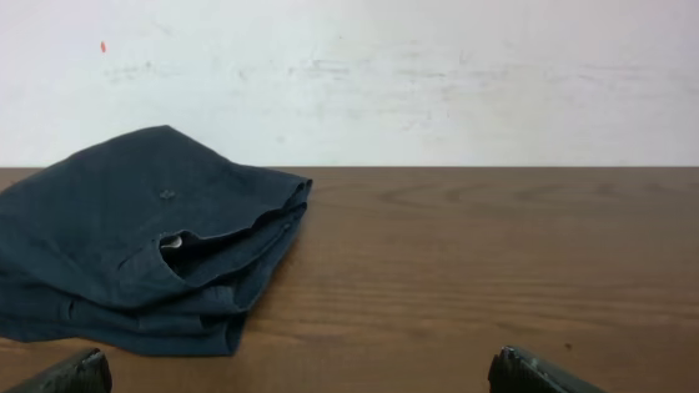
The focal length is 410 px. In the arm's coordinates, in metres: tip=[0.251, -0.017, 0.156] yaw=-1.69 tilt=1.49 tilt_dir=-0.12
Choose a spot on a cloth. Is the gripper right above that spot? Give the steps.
Cloth: pixel (120, 253)
Spot straight below the gripper: below the image
Error right in the image: about -0.127 m
Error up in the image: about 0.174 m
Image right, in the arm's axes = (cos(yaw), sin(yaw)) = (cos(-1.69), sin(-1.69)) = (-0.119, -0.993)
Image up, in the arm's axes = (-sin(yaw), cos(yaw)) = (0.993, -0.119)
Move = error right * image right + error up * image up = -0.127 * (-0.119, -0.993) + 0.174 * (0.993, -0.119) = (0.188, 0.105) m
Target = tip + move = (0.251, -0.017) + (0.188, 0.105) = (0.439, 0.088) m
Length of the move = sqrt(0.188^2 + 0.105^2) = 0.215 m
Lined up (within 0.02 m)? 0.215 >= 0.02, so no
